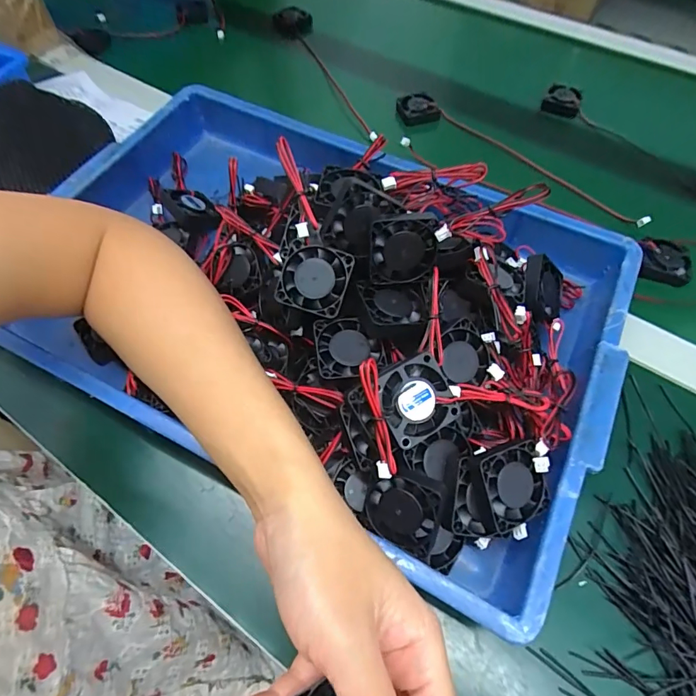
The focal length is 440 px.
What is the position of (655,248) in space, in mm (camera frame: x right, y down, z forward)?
(268, -87, 381)

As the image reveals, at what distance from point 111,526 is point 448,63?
957 millimetres

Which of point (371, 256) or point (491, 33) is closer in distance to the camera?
point (371, 256)

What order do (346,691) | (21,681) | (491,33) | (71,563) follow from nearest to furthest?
(346,691) → (21,681) → (71,563) → (491,33)

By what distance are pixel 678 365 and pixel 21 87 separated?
622mm

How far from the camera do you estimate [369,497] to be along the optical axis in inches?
9.44

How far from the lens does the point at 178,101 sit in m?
0.415

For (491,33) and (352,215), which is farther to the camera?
(491,33)

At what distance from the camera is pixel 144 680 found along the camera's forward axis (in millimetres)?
257

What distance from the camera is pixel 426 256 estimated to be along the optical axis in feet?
0.859

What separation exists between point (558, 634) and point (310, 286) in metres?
0.244

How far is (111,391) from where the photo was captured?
0.880ft

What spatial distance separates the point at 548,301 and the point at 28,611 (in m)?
0.340

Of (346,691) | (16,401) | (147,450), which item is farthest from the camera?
(16,401)

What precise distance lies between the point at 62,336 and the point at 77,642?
211mm

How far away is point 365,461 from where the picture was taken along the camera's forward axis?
24.2 cm

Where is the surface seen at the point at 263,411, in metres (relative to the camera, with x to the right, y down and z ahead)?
(-0.042, 0.031, 0.217)

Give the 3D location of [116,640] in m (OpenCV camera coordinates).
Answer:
(-0.126, 0.159, 0.237)

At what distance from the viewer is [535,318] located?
1.013 feet

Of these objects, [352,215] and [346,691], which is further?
[352,215]

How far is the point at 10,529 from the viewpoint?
0.202 meters

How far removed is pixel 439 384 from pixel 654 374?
0.199 meters

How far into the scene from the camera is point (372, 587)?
168 mm
